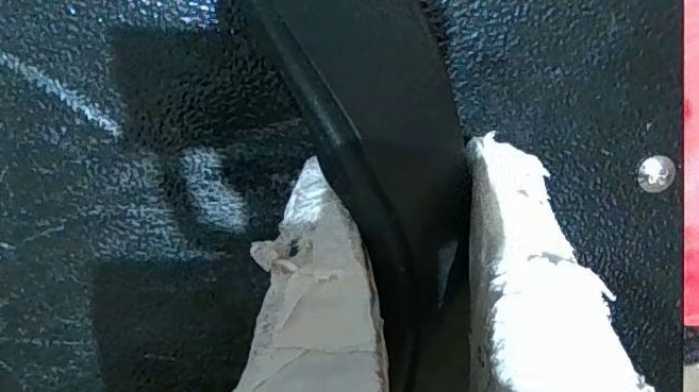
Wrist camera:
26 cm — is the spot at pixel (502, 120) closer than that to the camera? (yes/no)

Yes

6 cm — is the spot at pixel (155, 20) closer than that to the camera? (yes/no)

No

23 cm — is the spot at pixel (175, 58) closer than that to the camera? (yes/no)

Yes

